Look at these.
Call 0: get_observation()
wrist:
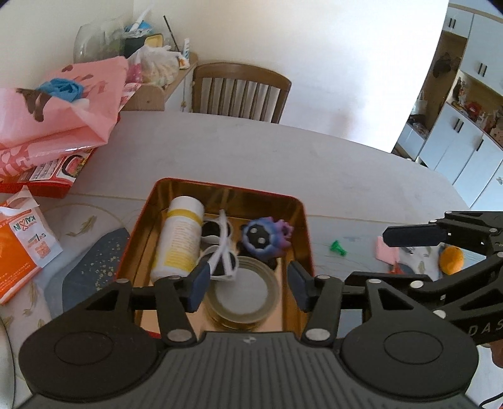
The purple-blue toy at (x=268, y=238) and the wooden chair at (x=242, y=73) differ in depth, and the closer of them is the purple-blue toy.
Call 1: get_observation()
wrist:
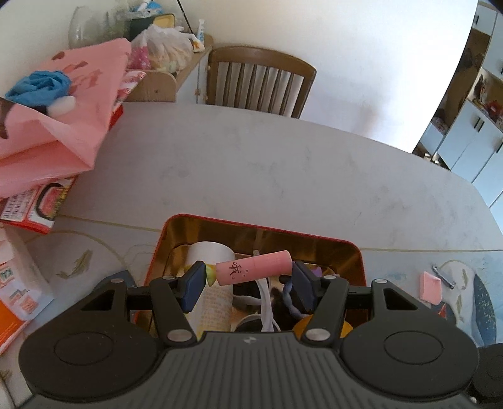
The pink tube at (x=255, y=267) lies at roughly 14.6 cm from the camera.
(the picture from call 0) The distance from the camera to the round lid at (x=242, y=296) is 22.3 cm.
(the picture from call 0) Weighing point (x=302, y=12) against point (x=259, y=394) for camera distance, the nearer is point (x=259, y=394).
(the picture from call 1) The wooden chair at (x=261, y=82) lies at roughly 93.0 cm from the camera.
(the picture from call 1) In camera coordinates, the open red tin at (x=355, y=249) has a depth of 20.4 cm.
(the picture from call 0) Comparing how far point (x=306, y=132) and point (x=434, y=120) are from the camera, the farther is point (x=434, y=120).
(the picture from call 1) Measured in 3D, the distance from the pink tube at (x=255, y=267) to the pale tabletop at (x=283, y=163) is 25.1 cm.
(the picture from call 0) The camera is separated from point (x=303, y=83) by 105.7 cm.
